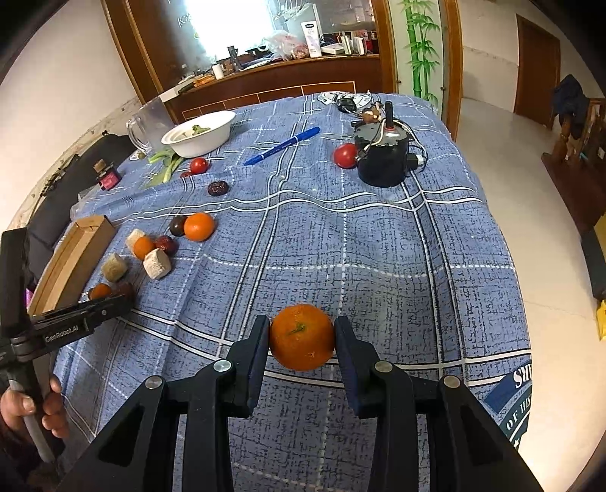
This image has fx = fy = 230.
Does pixel (478, 299) lie beyond 51 millimetres of the camera? Answer yes or no.

Yes.

Let me know the depth of pixel (420, 321). A rough figure will do.

About 139 millimetres.

Which is closer to where the photo was taken from, pixel (260, 239) or pixel (387, 343)?

Pixel (387, 343).

If I'm looking through this camera, how far away is pixel (108, 326)? A rough figure will do.

About 195 millimetres.

Let me know the depth of pixel (158, 335). A rough figure will do.

About 177 millimetres.

distance camera pixel (296, 234)
A rough figure will do.

About 208 millimetres.

Give an estimate of the distance between pixel (478, 299) and pixel (108, 326). A rough figure will do.

About 360 millimetres.

